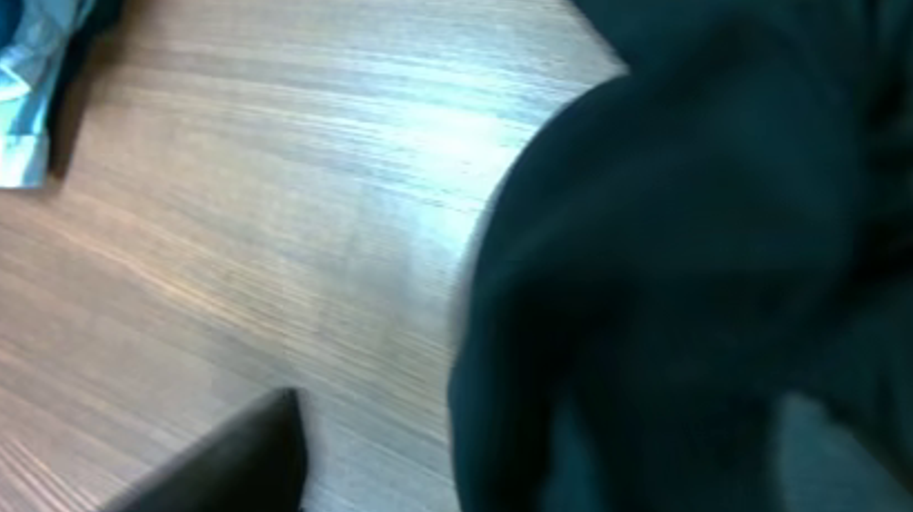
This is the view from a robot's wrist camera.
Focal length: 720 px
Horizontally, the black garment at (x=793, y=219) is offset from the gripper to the right.
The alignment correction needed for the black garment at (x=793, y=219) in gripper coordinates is 0.079 metres right and 0.049 metres down.
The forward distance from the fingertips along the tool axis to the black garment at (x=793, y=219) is 0.144 metres.
